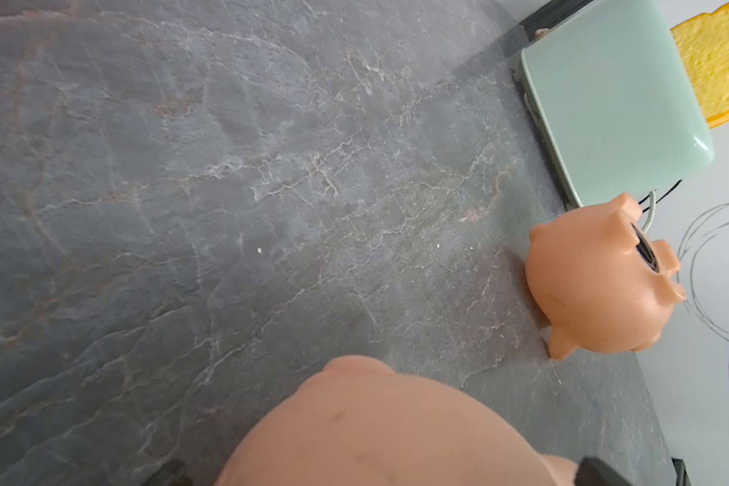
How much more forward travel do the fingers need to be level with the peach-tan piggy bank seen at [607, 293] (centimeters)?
18.5 centimetres
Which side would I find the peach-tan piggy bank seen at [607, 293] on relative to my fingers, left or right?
right
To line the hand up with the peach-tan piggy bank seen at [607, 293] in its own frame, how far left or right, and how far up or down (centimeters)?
17.1 centimetres to the right, 7.5 centimetres down
